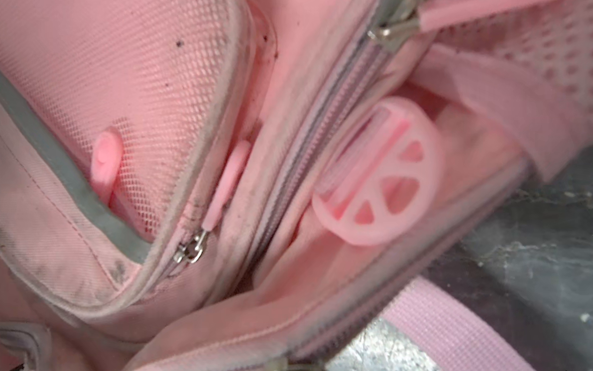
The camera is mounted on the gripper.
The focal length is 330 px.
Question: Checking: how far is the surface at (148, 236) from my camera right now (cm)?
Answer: Roughly 13.1 cm.

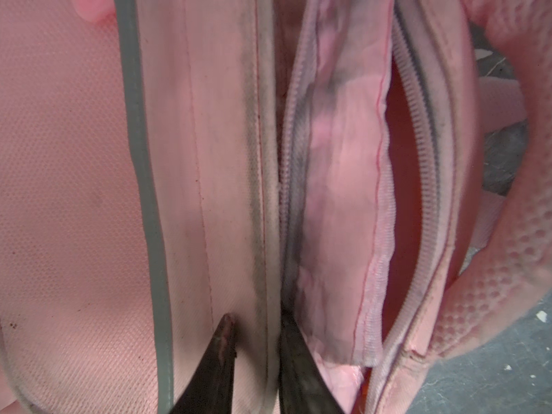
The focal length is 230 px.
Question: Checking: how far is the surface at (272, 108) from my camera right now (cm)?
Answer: Roughly 7.6 cm.

